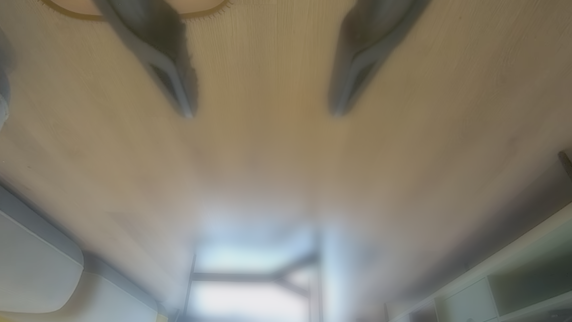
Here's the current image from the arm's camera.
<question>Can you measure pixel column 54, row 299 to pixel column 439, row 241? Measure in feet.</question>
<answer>5.6</answer>
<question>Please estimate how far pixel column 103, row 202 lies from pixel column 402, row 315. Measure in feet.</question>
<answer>5.6</answer>
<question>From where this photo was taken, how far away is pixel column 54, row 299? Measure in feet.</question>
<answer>4.5</answer>
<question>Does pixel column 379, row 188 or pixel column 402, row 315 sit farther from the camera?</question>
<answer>pixel column 402, row 315</answer>
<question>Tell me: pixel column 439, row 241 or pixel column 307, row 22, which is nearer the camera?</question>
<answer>pixel column 307, row 22</answer>
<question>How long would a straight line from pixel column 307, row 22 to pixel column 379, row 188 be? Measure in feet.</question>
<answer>2.2</answer>
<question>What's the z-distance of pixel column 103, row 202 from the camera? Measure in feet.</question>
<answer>4.0</answer>
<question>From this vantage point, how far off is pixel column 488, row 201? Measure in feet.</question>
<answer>4.0</answer>
